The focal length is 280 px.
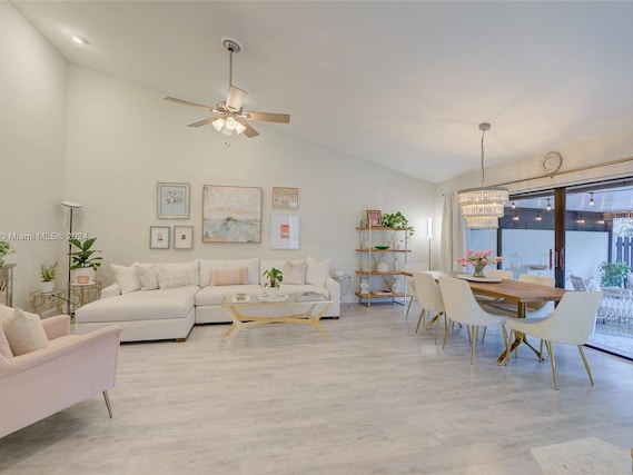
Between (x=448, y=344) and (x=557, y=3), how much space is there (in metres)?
3.17

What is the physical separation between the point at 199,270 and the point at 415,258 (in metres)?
4.25

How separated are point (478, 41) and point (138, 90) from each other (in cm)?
490

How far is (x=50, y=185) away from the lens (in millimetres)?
3900

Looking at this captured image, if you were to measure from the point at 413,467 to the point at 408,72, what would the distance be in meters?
3.15

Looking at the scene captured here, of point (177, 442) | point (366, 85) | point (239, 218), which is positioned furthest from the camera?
point (239, 218)

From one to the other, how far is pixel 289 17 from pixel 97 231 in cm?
432

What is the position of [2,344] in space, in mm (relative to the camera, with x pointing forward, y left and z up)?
(1392, 1687, -574)

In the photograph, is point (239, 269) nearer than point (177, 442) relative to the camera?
No

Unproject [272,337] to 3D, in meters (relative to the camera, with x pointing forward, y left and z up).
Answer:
(3.43, 0.57, -1.25)

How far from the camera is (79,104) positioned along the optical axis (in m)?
4.24

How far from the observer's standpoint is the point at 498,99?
2.93 meters

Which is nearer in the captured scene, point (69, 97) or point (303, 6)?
point (303, 6)

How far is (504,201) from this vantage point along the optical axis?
3234 mm

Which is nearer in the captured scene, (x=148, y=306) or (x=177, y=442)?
(x=177, y=442)

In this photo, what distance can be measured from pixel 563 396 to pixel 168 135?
5901 millimetres

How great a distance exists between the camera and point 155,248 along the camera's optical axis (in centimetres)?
459

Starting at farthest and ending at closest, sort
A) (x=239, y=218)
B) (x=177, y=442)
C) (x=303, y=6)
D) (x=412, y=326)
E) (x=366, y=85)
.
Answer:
1. (x=239, y=218)
2. (x=412, y=326)
3. (x=366, y=85)
4. (x=303, y=6)
5. (x=177, y=442)

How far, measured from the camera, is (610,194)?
342cm

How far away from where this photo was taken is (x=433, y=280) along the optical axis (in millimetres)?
3398

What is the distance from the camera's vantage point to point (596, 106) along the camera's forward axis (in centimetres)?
278

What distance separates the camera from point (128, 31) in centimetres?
319

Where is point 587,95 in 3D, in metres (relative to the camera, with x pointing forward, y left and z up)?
(2.66, -2.45, 1.29)
